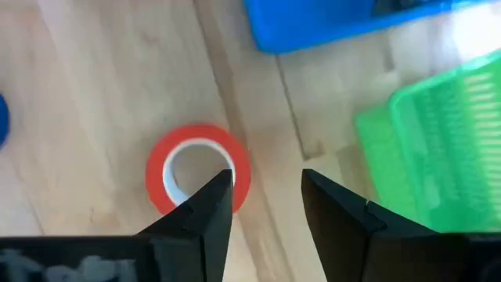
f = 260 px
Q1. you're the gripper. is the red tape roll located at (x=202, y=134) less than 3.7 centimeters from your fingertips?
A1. no

